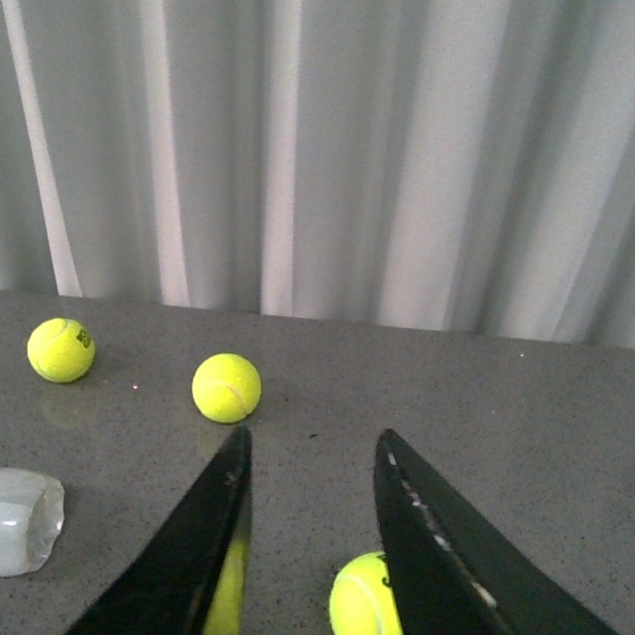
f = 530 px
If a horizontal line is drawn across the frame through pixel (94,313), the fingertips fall below it.
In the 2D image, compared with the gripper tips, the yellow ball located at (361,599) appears lower.
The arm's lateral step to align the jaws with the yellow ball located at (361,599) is 0.053 meters to the right.
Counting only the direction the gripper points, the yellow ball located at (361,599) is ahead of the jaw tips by 0.114 meters.
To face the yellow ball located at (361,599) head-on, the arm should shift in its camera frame down.
